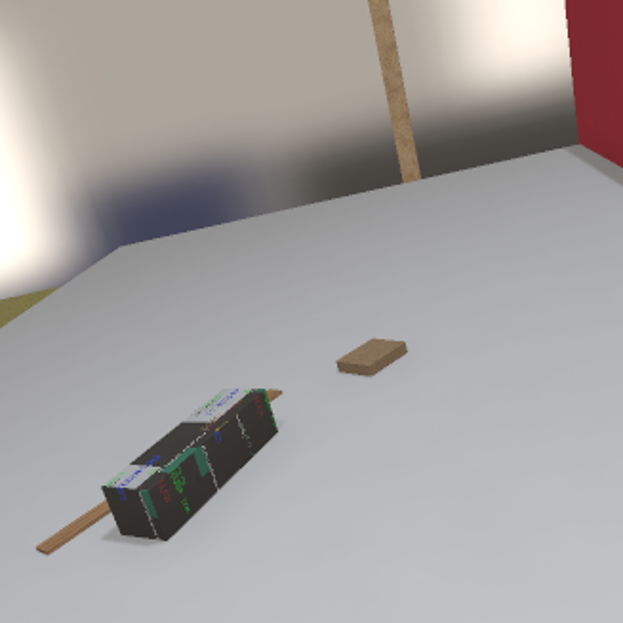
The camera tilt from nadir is 73°.
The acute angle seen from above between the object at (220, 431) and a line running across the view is 61°.
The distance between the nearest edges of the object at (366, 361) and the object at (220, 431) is 11.3 centimeters.
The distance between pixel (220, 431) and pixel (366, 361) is 18.8 centimeters.
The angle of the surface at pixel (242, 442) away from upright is 0°.
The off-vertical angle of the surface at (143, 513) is 0°.
